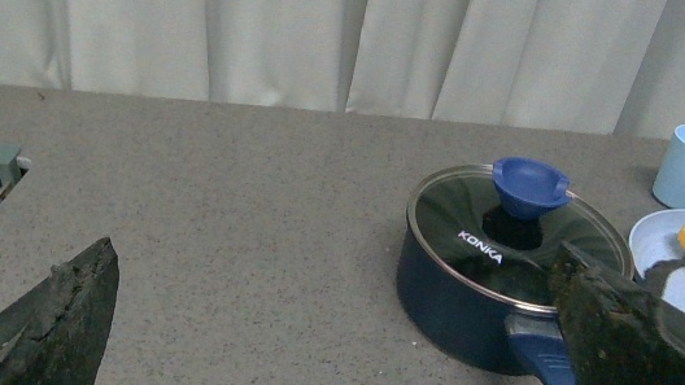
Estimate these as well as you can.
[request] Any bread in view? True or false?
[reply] false
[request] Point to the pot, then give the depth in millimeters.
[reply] (465, 292), 366 mm
